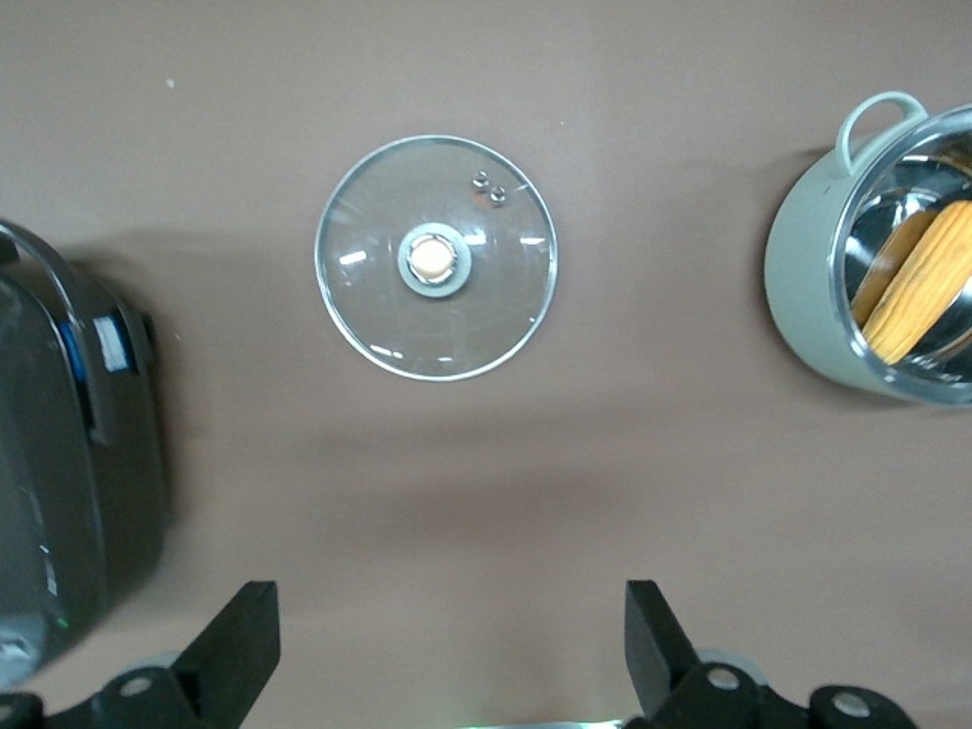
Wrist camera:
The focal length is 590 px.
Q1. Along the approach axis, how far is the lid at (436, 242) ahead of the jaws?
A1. 389 mm

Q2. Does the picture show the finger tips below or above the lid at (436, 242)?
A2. below

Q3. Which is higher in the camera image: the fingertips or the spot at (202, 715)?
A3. the fingertips

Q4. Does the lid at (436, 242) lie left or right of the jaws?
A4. left

